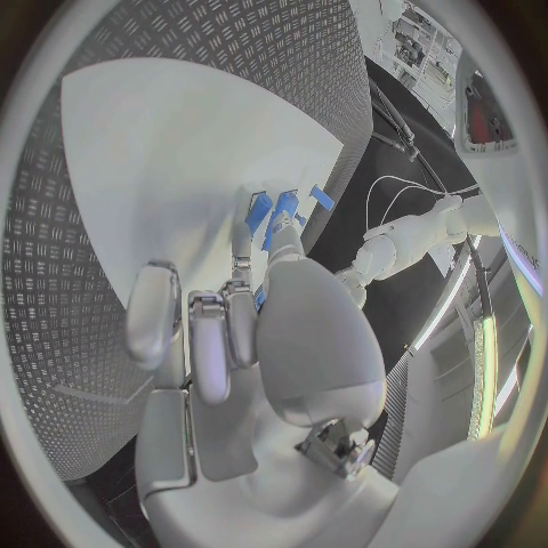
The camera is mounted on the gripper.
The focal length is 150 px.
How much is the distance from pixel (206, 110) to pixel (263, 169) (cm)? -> Around 7.5 cm, point to point.
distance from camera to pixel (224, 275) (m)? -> 0.186 m or so.
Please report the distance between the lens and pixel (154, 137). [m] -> It's roughly 0.050 m from the lens.
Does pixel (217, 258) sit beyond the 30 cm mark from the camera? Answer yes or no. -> no
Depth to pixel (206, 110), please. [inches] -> That's 2.4 in.
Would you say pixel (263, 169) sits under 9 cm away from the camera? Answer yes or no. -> no
